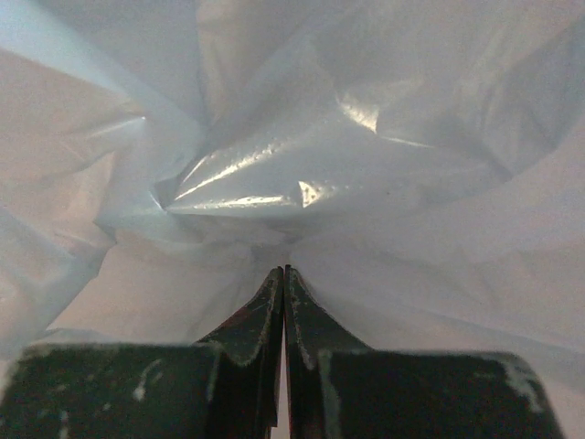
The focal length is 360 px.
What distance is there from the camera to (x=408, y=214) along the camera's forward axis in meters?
0.156

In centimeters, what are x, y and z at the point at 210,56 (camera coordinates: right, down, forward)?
(-3.1, -6.3, 13.4)

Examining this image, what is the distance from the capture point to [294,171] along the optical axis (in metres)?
0.142

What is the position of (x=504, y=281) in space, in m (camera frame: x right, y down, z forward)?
(0.097, 0.027, 0.163)

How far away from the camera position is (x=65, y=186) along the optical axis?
0.155 metres

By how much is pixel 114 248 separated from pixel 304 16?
0.125 meters

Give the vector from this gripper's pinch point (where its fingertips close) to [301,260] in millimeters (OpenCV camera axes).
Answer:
(8, -3, 18)

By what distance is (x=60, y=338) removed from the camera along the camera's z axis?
0.170 metres

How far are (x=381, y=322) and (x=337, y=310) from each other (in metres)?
0.022

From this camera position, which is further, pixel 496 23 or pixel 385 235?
pixel 385 235

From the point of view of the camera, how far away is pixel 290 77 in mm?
132

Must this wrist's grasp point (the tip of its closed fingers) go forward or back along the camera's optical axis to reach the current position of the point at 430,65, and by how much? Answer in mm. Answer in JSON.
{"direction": "back", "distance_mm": 19}

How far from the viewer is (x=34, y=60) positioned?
0.131 meters

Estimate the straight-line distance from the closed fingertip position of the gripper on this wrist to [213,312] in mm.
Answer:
45

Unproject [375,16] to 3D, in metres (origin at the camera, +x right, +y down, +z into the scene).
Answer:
(0.029, -0.071, 0.122)

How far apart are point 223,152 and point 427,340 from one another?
126 millimetres

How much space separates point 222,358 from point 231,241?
0.420ft

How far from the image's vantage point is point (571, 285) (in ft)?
0.524

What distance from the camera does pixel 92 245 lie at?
16.0 cm

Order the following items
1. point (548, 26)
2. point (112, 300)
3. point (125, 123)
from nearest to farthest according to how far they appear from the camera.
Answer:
point (548, 26), point (125, 123), point (112, 300)

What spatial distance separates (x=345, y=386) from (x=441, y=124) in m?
0.131

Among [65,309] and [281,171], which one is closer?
[281,171]

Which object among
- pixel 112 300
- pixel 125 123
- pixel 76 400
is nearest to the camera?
pixel 76 400

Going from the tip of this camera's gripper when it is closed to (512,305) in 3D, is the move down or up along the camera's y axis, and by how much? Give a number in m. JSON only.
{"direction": "down", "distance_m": 0.019}

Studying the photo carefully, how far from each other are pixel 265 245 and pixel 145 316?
6.6cm

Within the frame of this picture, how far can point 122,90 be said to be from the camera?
0.139m

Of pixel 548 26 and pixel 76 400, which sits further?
pixel 548 26
